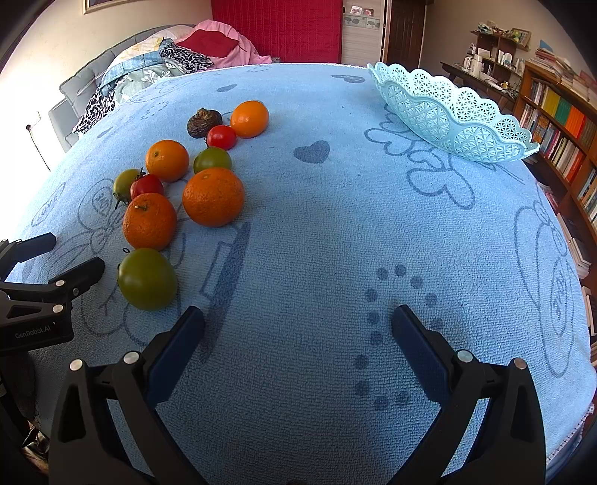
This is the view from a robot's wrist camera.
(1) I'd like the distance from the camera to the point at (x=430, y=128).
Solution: About 15.5 cm
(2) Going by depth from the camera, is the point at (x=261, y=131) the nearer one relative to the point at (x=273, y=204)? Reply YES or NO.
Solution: NO
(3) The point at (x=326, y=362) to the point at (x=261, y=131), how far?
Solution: About 19.9 cm
